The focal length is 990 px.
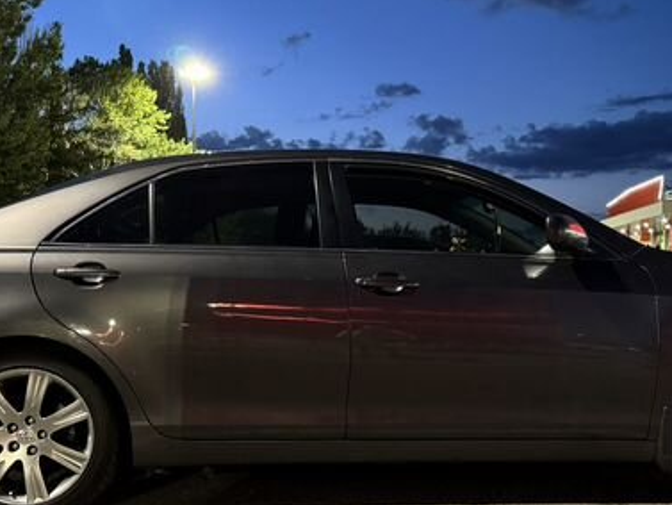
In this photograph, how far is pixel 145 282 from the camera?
174 inches

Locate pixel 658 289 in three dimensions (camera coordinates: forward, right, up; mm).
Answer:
(4430, 1477, -170)

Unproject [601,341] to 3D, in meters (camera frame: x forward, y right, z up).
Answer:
(4.35, 1.19, -0.40)

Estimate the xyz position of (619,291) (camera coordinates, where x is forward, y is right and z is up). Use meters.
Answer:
(4.42, 1.29, -0.18)

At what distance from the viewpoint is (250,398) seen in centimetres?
437

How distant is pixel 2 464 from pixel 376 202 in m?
2.04

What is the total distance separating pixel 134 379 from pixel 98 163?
35353mm

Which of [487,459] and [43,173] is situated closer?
[487,459]

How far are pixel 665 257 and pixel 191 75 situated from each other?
31349 mm

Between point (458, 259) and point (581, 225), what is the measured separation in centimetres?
60

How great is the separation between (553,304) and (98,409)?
2072 mm

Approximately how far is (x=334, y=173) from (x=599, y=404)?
1623mm

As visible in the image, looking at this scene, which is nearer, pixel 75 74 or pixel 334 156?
pixel 334 156

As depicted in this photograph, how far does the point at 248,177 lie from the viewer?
472cm

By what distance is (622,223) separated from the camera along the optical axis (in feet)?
182

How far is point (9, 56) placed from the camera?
108 ft

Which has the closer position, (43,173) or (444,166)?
(444,166)

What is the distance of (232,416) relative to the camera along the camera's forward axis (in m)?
4.37

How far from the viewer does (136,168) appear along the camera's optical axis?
476cm

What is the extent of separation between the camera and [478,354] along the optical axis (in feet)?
14.2

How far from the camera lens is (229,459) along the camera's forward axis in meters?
4.39
